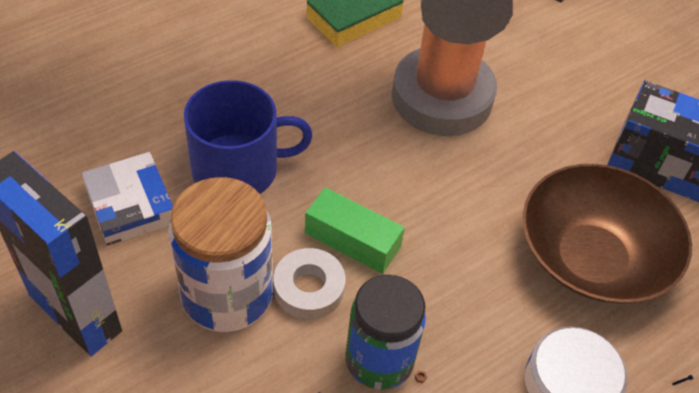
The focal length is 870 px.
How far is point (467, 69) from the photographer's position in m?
0.923

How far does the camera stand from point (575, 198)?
2.973 feet

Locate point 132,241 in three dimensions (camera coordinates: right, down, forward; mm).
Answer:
(-216, 45, 862)

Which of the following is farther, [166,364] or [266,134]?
[266,134]

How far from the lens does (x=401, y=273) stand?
2.819ft

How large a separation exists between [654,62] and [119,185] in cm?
64.7

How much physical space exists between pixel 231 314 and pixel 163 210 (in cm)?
14.3

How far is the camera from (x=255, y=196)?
29.16 inches

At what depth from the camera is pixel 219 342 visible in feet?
2.628

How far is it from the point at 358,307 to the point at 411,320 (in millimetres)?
44

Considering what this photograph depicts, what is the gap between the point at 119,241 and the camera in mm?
859

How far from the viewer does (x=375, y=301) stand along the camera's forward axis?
718 mm

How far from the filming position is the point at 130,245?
0.859m

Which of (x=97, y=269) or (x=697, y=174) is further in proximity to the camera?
(x=697, y=174)

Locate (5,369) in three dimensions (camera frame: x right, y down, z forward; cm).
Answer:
(-30.8, 15.5, 77.2)

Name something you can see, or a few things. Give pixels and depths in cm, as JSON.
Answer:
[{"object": "box", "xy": [128, 197], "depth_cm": 86.2}, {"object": "sponge", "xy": [355, 8], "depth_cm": 104.6}]

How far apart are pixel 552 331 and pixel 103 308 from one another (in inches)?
15.76

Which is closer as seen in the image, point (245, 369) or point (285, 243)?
point (245, 369)
